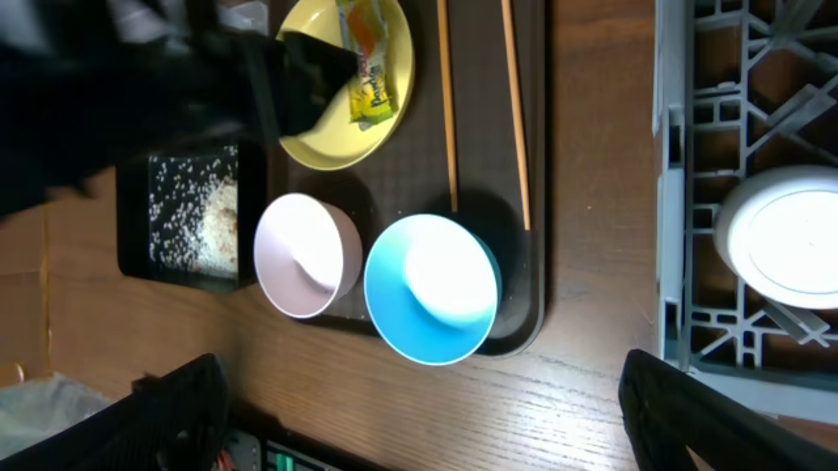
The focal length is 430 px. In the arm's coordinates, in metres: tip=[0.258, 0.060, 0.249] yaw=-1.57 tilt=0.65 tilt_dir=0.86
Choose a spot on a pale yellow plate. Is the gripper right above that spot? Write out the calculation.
Pale yellow plate: pixel (335, 144)
Spot straight below the gripper: (590, 274)
Error right in the image ≈ -0.244 m
Error up in the image ≈ 0.118 m
Image right, in the arm's axes = (cos(yaw), sin(yaw)) = (cos(-1.57), sin(-1.57)) = (0.001, -1.000)
Image up, in the arm's axes = (-sin(yaw), cos(yaw)) = (1.000, 0.001)
Move = error right * image right + error up * image up = -0.244 * (0.001, -1.000) + 0.118 * (1.000, 0.001) = (0.118, 0.244) m
Target = tip + move = (0.258, 0.060) + (0.118, 0.244) = (0.376, 0.304) m
Length of the move = sqrt(0.118^2 + 0.244^2) = 0.271 m
Lined up (within 0.02 m)? 0.271 >= 0.02, so no
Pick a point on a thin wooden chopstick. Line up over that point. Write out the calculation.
Thin wooden chopstick: pixel (521, 148)
Spot straight below the gripper: (590, 274)
Error right in the image ≈ -0.051 m
Error up in the image ≈ 0.097 m
Image right, in the arm's axes = (cos(yaw), sin(yaw)) = (cos(-1.57), sin(-1.57)) = (0.001, -1.000)
Image up, in the arm's axes = (-sin(yaw), cos(yaw)) = (1.000, 0.001)
Move = error right * image right + error up * image up = -0.051 * (0.001, -1.000) + 0.097 * (1.000, 0.001) = (0.097, 0.051) m
Target = tip + move = (0.258, 0.060) + (0.097, 0.051) = (0.355, 0.111) m
Length of the move = sqrt(0.097^2 + 0.051^2) = 0.110 m
Lined up to begin with (within 0.02 m)? 0.110 >= 0.02, so no
